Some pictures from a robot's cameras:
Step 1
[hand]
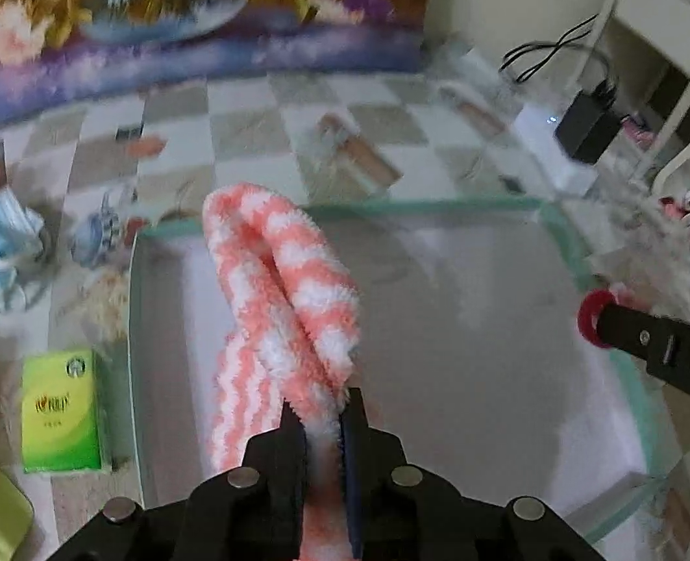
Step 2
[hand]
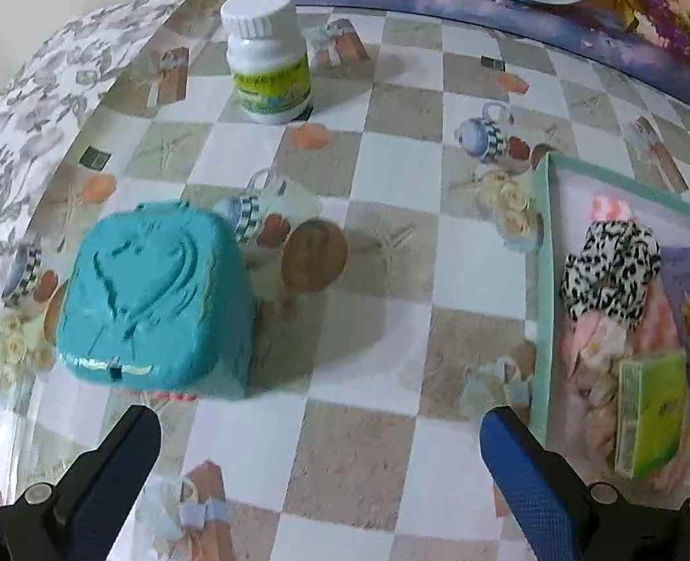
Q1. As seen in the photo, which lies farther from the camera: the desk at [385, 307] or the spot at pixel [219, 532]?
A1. the desk at [385, 307]

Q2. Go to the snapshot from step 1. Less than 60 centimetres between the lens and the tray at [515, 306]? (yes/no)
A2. yes

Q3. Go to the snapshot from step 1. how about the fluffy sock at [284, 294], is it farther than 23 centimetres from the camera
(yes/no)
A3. no

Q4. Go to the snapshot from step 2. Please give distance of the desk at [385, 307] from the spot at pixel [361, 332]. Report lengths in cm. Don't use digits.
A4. two centimetres

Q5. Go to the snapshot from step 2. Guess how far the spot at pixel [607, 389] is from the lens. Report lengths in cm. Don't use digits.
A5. eighteen centimetres

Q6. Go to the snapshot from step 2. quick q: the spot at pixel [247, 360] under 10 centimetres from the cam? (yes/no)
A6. no

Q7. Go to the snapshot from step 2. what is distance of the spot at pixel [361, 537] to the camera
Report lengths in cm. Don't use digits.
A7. eighteen centimetres

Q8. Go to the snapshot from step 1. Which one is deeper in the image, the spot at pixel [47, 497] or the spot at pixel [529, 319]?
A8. the spot at pixel [529, 319]

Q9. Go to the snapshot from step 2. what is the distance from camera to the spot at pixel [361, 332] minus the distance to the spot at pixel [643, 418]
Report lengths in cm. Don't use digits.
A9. eight centimetres

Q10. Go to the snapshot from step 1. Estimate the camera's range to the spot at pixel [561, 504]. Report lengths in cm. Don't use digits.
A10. nineteen centimetres

